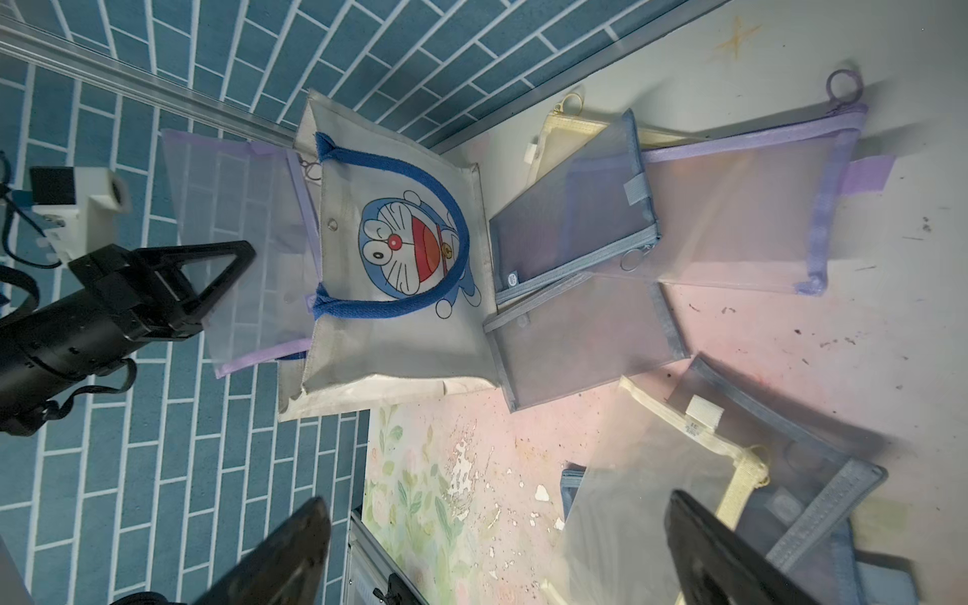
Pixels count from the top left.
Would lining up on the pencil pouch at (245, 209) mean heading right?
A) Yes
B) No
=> B
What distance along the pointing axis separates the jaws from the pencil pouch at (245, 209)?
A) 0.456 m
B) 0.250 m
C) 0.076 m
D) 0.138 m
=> B
